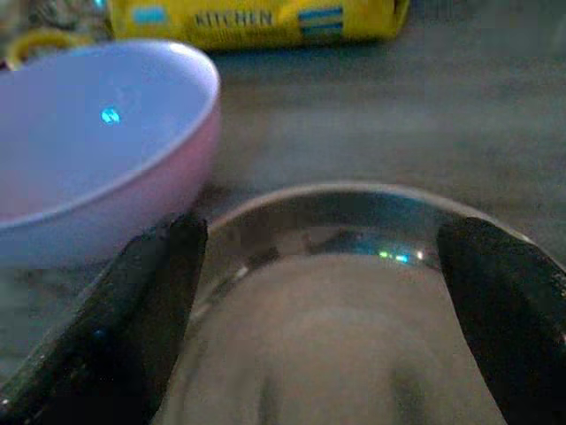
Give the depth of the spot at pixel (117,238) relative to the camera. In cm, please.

About 12.9 centimetres

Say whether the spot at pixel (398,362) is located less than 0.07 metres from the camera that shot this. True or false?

False

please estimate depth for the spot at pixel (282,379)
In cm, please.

About 12.5 centimetres

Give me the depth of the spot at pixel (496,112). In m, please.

About 0.217 metres

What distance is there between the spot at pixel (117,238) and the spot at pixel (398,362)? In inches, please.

About 4.3 inches

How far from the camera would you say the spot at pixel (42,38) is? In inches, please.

About 10.2 inches

